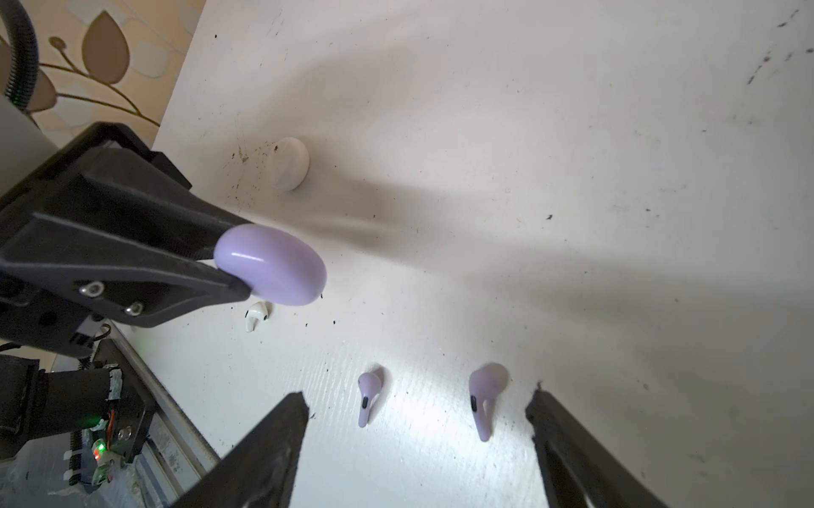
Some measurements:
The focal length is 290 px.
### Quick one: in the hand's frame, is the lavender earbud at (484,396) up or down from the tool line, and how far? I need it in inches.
For the arm to point straight at the lavender earbud at (484,396), its up/down shift in the gripper frame is 1.7 in down.

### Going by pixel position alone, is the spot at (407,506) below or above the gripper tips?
The spot at (407,506) appears below the gripper tips in the image.

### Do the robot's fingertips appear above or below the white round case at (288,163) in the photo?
The robot's fingertips appear below the white round case at (288,163) in the photo.

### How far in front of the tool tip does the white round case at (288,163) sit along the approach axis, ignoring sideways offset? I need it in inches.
I'd say 8.2 in.

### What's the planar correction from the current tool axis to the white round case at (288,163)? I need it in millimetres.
Go 116 mm to the left and 33 mm up.

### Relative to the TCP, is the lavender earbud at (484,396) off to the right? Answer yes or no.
Yes

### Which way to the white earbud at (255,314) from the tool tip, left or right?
Left, no doubt.

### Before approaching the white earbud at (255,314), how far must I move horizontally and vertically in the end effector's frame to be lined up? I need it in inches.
Aligning the claw with the white earbud at (255,314) in gripper coordinates takes 5.6 in to the left and 3.1 in down.

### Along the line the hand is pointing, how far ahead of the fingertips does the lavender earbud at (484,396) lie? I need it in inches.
Roughly 1.5 in.

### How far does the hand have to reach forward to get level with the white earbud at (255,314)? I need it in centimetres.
14.1 cm forward.

